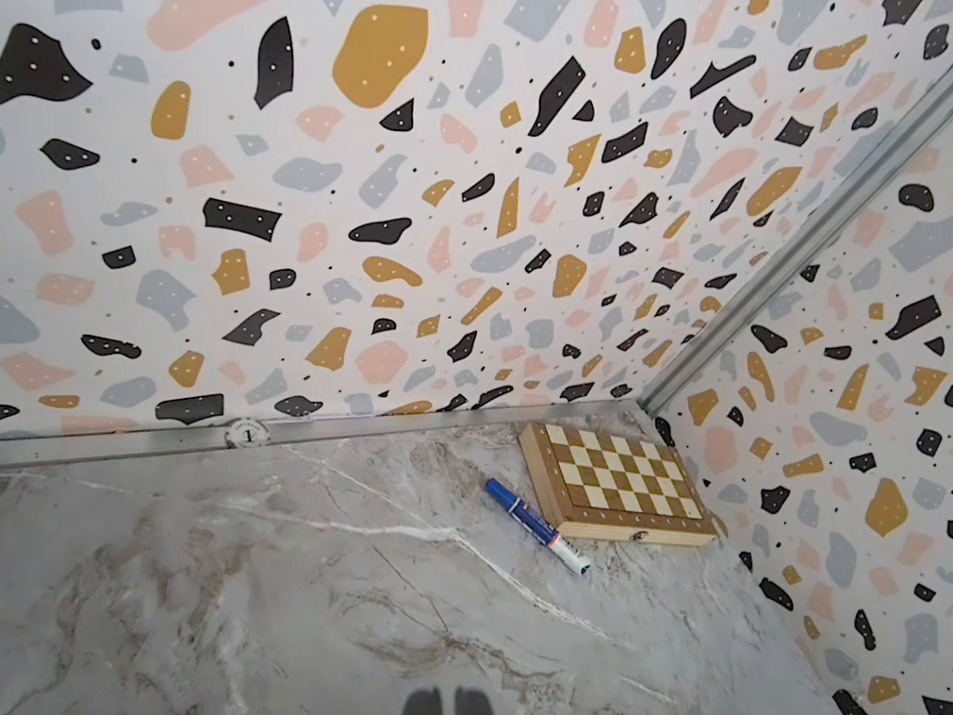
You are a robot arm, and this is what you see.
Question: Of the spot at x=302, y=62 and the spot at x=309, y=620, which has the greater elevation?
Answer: spot at x=302, y=62

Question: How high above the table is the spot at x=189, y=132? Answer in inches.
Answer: 9.8

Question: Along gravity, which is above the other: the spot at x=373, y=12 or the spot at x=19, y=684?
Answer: spot at x=373, y=12

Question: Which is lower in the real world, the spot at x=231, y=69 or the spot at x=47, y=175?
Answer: spot at x=47, y=175

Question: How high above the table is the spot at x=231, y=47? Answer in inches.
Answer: 11.9

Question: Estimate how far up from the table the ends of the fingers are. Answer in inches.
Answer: 14.7

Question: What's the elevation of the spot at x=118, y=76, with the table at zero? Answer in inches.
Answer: 10.7

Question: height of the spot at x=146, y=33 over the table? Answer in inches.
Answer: 11.7

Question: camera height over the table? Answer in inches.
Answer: 18.2

